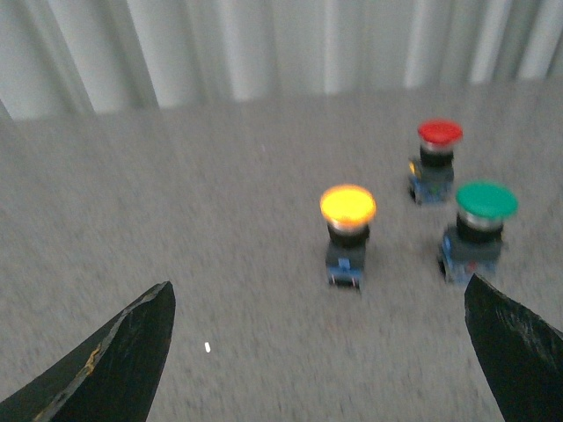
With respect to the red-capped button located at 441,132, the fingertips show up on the left side of the frame.
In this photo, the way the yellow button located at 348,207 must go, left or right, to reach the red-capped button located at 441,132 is right.
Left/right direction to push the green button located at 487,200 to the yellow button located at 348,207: left.
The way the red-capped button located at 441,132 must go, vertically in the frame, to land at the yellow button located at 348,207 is down.
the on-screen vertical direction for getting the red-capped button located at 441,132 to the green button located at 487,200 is down
